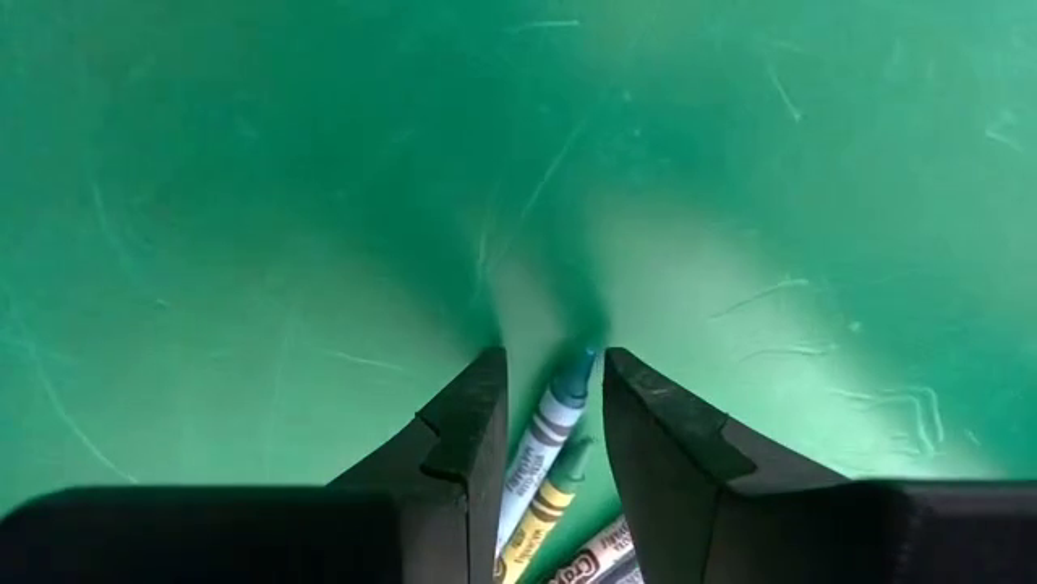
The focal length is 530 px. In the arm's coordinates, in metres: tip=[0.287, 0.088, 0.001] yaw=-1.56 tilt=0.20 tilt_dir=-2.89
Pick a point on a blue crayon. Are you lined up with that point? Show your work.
Blue crayon: at (551, 425)
Going straight down, the gripper lands at: (568, 375)
Error right in the picture ≈ -0.003 m
Error up in the picture ≈ -0.011 m
Picture right, in the arm's axes = (cos(yaw), sin(yaw)) = (cos(-1.56), sin(-1.56)) = (0.011, -1.000)
Picture up, in the arm's axes = (-sin(yaw), cos(yaw)) = (1.000, 0.011)
Move = error right · picture right + error up · picture up = -0.003 · (0.011, -1.000) + (-0.011) · (1.000, 0.011) = (-0.011, 0.003) m
Goal = tip + move = (0.287, 0.088) + (-0.011, 0.003) = (0.276, 0.091) m
Length of the move = √((-0.011)² + 0.003²) = 0.011 m
Lined up (within 0.02 m)? 0.011 < 0.02, so yes
